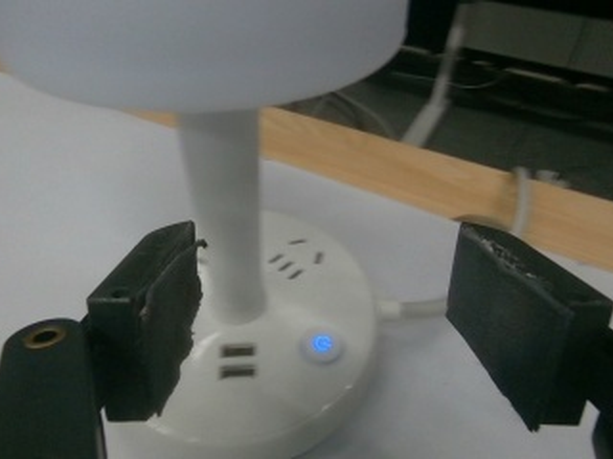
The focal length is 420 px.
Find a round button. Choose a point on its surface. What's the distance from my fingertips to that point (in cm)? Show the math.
Where the fingertips would meet: at (315, 253), depth ≈ 11.2 cm
Round button: at (320, 343), depth ≈ 16.0 cm
Ahead = object depth − fingertip depth = 16.0 − 11.2 = 4.8 cm
Right of the fingertips ≈ 0.6 cm
Down from the fingertips ≈ 3.7 cm
Straight-line distance = √(ahead² + right² + down²) = √(4.8² + 0.6² + 3.7²) = 6.1 cm
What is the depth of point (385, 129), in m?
1.54
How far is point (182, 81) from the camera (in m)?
0.07
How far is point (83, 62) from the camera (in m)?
0.07
